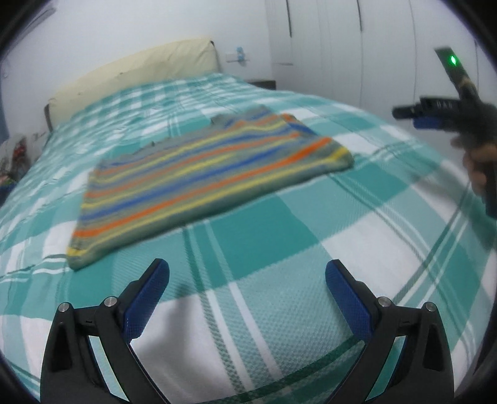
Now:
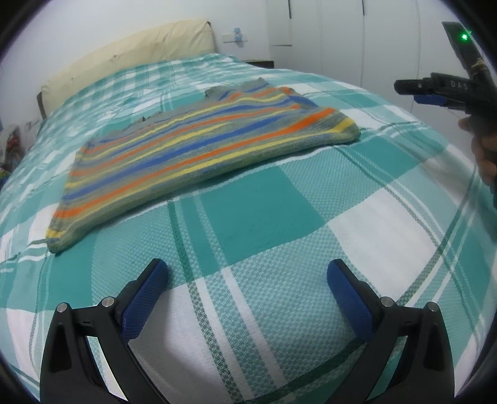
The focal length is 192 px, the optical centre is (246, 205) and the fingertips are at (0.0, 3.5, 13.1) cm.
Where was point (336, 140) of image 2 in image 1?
[331, 169]
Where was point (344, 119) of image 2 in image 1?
[339, 148]
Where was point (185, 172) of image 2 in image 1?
[196, 203]
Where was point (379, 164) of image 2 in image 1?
[370, 189]
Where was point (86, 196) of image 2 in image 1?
[104, 218]
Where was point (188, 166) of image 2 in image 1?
[198, 196]
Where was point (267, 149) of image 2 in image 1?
[268, 181]
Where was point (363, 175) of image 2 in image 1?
[355, 201]
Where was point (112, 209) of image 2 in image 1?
[131, 233]
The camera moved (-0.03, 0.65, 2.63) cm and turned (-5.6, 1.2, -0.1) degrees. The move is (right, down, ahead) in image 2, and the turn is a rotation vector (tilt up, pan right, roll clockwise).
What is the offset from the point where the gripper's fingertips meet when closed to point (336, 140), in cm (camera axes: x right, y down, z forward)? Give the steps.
Match in image 1: (331, 169)
Lens distortion: too large to triangulate
Estimated depth ≈ 19.1 cm
Right of the camera ≈ 10.1 cm
Down from the camera ≈ -7.3 cm
From the fingertips = (right, down, depth) - fingertips = (10.1, -7.3, 19.1) - (0.0, 3.5, 13.1) = (10.1, -10.8, 6.0) cm
Is that point where the fingertips would close? no
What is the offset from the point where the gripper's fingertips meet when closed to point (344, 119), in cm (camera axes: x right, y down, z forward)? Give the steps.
Match in image 1: (339, 148)
Lens distortion: too large to triangulate
Estimated depth ≈ 20.1 cm
Right of the camera ≈ 12.3 cm
Down from the camera ≈ -10.7 cm
From the fingertips = (right, down, depth) - fingertips = (12.3, -10.7, 20.1) - (0.0, 3.5, 13.1) = (12.3, -14.2, 7.0) cm
Is that point where the fingertips would close? no
